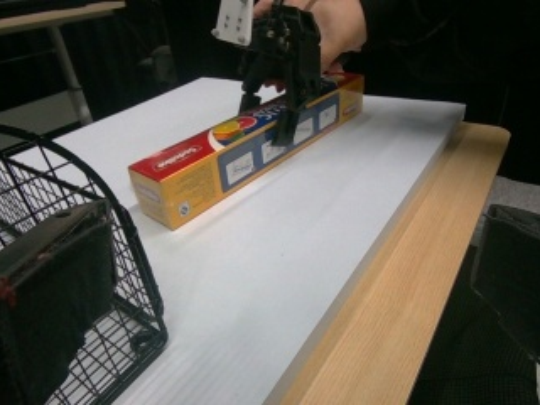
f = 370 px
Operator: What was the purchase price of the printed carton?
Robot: The price of the carton cannot be determined from the photo.
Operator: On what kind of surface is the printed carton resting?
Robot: A white tabletop or board.
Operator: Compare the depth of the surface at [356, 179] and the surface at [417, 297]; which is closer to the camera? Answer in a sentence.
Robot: Out of the surface at [356, 179] and the surface at [417, 297], closest to the camera is the surface at [417, 297].
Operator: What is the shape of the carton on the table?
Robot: The carton is a long rectangular box.
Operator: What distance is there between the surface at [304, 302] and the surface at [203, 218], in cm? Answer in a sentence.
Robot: The vector from the surface at [304, 302] to the surface at [203, 218] has a length of 13.7 centimeters.
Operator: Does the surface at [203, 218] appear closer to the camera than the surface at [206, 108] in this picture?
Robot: Yes.
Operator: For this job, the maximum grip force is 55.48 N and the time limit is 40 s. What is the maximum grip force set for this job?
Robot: 55.48 N
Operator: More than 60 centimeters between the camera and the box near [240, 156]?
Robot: No.
